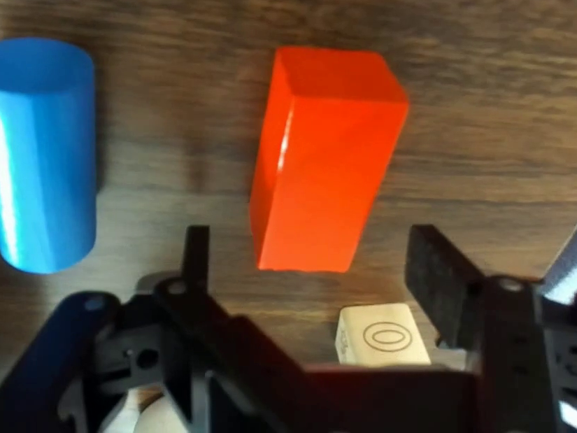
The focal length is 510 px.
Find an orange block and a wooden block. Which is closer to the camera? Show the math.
Orange block: pixel (338, 105), depth: about 11.6 cm
Wooden block: pixel (379, 337), depth: about 20.6 cm
Compare the depths: 11.6 < 20.6
Closer: orange block
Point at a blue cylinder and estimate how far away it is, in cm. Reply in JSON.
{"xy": [31, 73], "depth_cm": 12.0}
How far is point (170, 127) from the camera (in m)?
0.155
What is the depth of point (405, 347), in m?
0.202
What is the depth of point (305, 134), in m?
0.120
